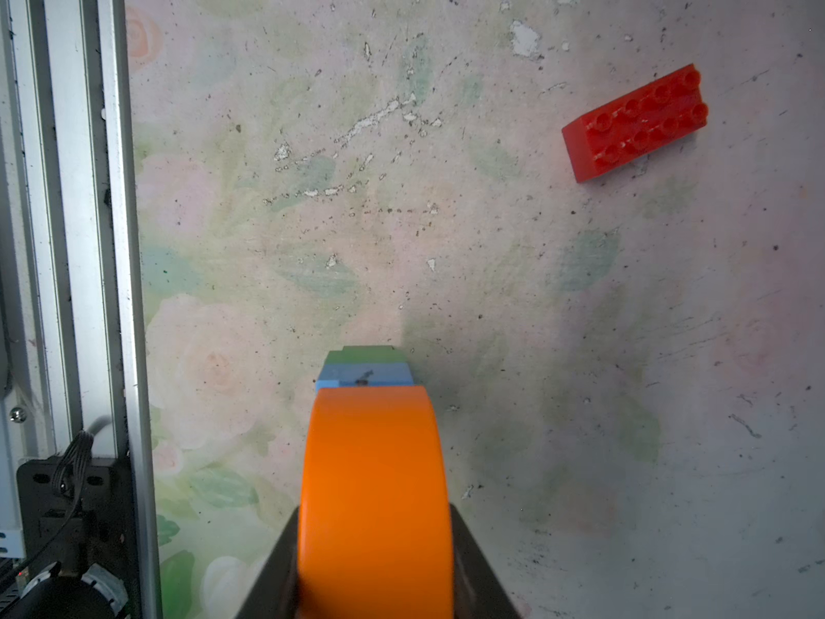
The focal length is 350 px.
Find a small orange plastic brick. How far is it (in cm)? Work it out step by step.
Position in the image: (652, 117)
Edges: (624, 96), (650, 151)
Apparent span = sqrt((650 - 624)**2 + (151 - 96)**2) = 61 px
Real span ~ 3.2 cm
Depth = focal length * real span / apparent span = 350 * 3.2 / 61 = 18.4 cm
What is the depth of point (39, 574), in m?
0.237
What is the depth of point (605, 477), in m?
0.249
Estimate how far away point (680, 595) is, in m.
0.266
